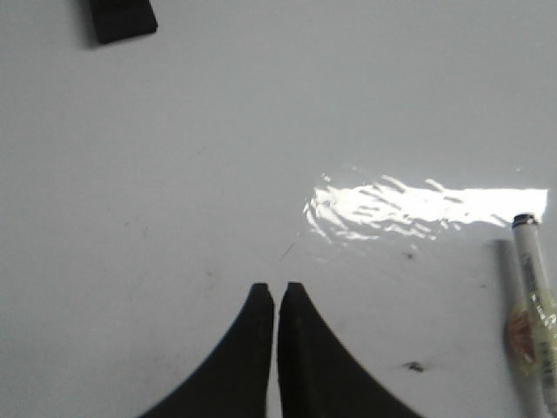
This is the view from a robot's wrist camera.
Is the fingertip distance to the marker shorter than 10 inches?
yep
